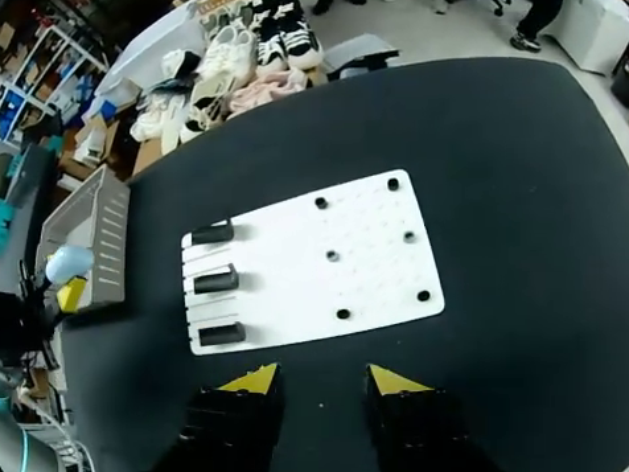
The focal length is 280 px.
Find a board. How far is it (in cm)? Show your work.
Pixel: (312, 262)
Endpoints: (285, 200), (321, 337)
Span in pixels = sqrt((321 - 285)^2 + (337 - 200)^2) = 142 px
Actual span ≈ 15.8 cm
Distance = focal length * actual span / span in pixels = 280 * 15.8 / 142 = 31.2 cm
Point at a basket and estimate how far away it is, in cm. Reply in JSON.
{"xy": [101, 241], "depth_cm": 33.8}
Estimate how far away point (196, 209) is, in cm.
36.3
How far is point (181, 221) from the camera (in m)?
0.367
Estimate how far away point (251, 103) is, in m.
0.594
